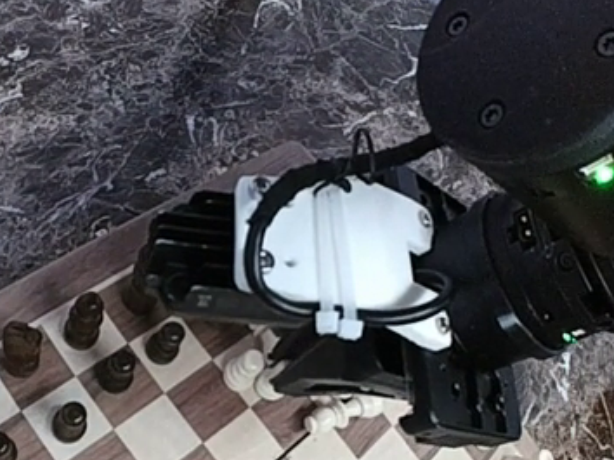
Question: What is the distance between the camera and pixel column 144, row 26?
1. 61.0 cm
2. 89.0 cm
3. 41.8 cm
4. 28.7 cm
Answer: 3.

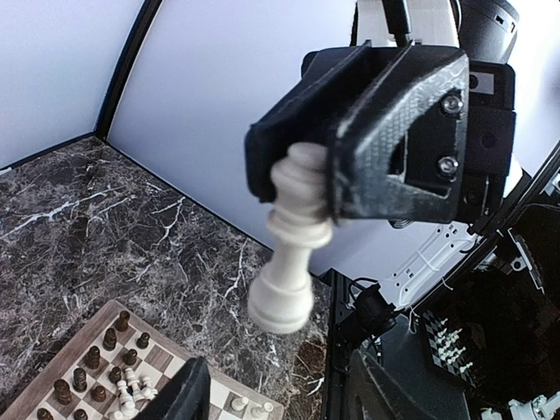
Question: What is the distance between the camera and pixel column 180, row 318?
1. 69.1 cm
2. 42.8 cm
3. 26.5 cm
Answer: 2.

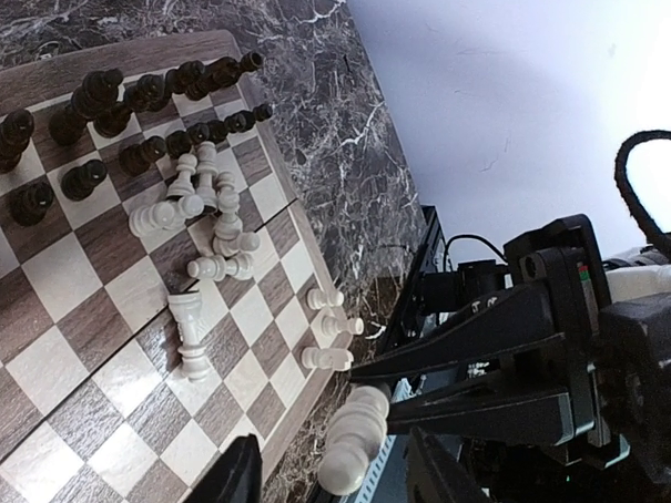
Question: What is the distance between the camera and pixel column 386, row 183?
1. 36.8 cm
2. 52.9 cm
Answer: 2.

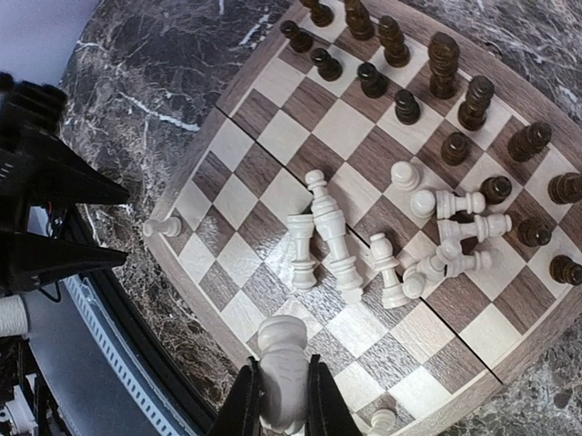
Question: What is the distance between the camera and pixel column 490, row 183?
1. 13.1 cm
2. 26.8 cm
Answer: 1.

